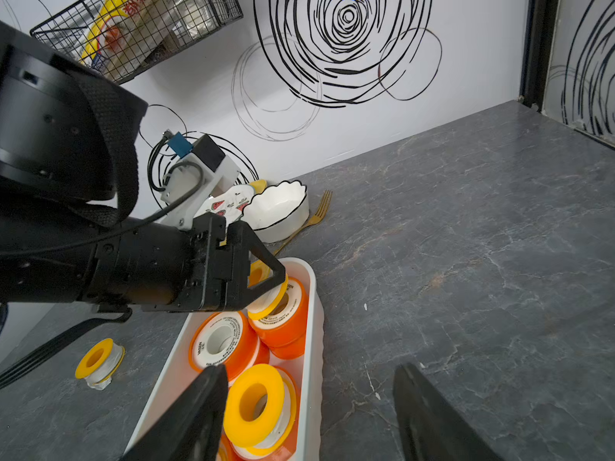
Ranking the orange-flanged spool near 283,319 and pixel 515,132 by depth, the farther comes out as pixel 515,132.
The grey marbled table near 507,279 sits 263 mm from the camera.
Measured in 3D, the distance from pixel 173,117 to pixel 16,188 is 575 mm.
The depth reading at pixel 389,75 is 529 mm.
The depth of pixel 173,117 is 618 mm.
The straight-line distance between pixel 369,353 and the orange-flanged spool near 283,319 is 93 mm.
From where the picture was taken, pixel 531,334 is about 222 mm away.
